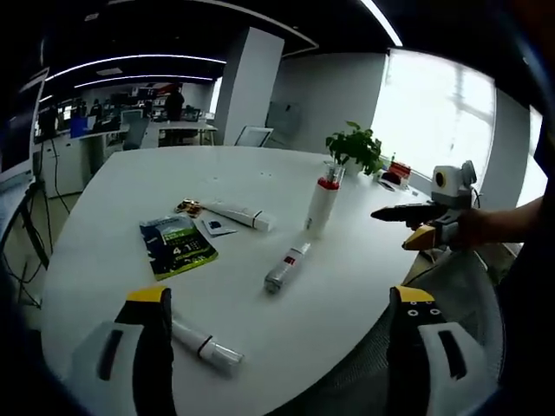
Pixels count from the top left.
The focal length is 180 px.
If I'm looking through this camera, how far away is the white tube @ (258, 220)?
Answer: 376 mm from the camera.
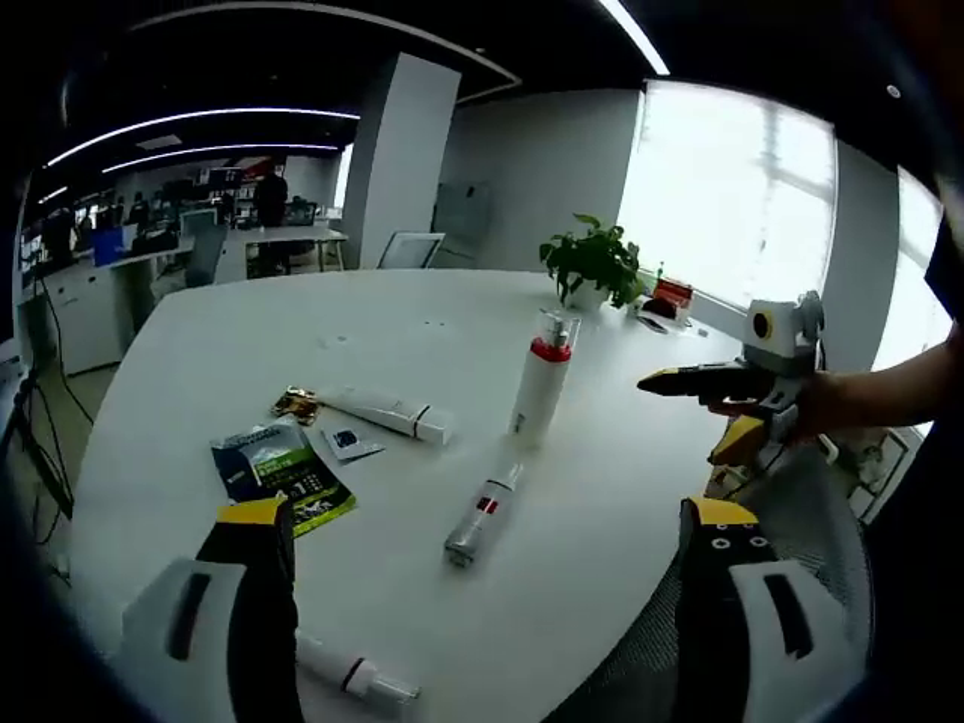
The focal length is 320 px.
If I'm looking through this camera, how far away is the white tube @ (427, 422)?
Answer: 343 mm from the camera.
